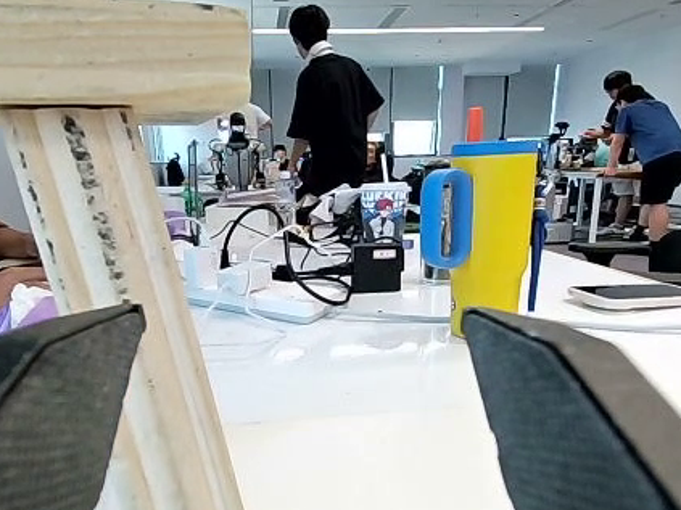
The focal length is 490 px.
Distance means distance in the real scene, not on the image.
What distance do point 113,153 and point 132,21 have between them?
0.116ft

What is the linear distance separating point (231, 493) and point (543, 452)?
116 mm

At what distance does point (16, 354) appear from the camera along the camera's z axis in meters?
0.062

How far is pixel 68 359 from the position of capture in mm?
68

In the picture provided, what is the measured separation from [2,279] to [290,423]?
20.51 inches

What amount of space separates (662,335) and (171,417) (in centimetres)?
57.3

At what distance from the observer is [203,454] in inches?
5.82

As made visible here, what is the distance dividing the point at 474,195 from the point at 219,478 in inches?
16.64

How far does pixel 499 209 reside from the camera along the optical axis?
51.1 cm

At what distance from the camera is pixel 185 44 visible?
0.427 feet

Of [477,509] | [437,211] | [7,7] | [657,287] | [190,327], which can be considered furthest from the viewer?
[657,287]

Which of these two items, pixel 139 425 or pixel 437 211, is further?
pixel 437 211

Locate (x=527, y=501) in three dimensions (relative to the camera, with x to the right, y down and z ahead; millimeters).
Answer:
(28, 38, 76)

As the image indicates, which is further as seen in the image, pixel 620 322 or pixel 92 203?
pixel 620 322

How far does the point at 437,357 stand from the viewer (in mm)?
492

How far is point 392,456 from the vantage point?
0.323m

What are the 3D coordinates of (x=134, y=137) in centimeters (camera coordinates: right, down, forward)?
(-6.1, -3.5, 14.0)

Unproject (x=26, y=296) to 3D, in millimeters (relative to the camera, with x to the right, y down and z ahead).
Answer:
(-282, 37, 413)

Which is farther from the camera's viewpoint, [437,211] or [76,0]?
[437,211]

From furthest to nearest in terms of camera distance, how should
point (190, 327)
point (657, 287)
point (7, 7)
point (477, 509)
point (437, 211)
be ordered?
point (657, 287)
point (437, 211)
point (477, 509)
point (190, 327)
point (7, 7)

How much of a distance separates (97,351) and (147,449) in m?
0.079

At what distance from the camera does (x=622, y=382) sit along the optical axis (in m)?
0.064

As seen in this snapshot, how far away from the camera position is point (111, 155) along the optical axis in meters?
0.137
